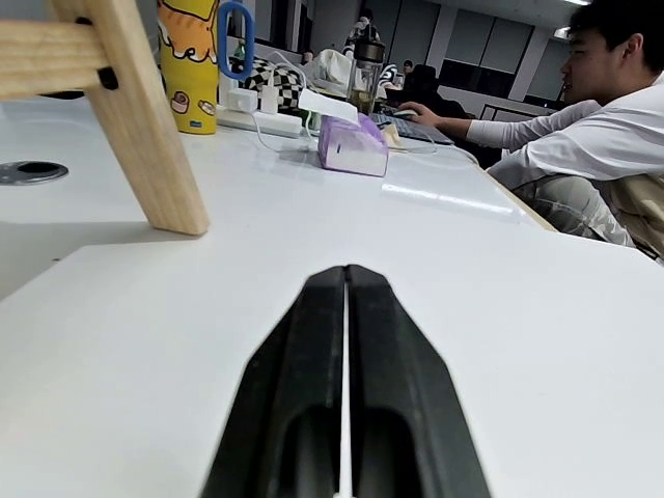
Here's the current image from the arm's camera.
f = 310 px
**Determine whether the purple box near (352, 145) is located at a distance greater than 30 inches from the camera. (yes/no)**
No.

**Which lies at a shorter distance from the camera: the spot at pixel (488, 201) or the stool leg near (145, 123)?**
The stool leg near (145, 123) is the nearer one.

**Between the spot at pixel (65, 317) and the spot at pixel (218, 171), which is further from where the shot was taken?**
The spot at pixel (218, 171) is more distant.

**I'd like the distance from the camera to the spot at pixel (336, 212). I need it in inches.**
The depth is 12.6 inches.

